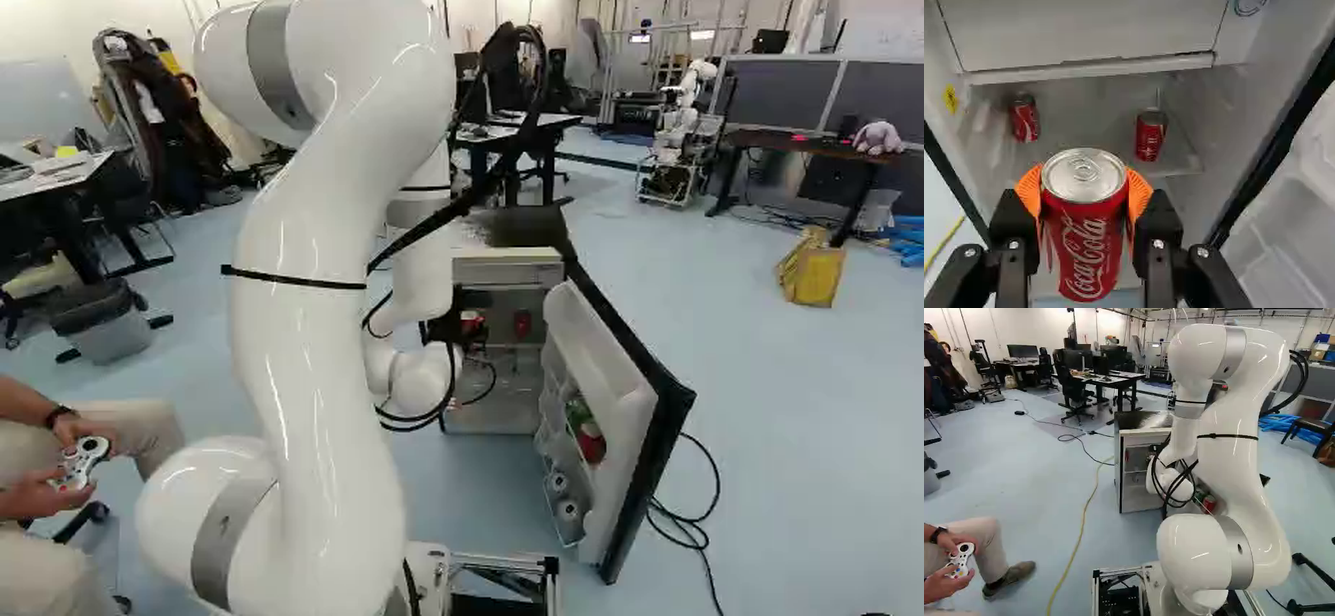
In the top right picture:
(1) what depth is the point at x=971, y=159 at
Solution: 34 cm.
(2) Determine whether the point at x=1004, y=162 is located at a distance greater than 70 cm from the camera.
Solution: No.
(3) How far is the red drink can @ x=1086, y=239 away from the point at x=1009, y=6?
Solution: 22 cm.
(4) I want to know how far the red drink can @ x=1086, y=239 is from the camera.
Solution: 17 cm.
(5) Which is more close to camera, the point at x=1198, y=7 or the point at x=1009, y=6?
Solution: The point at x=1009, y=6.
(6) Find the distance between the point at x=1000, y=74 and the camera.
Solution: 32 cm.
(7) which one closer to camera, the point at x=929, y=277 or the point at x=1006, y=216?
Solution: The point at x=1006, y=216.
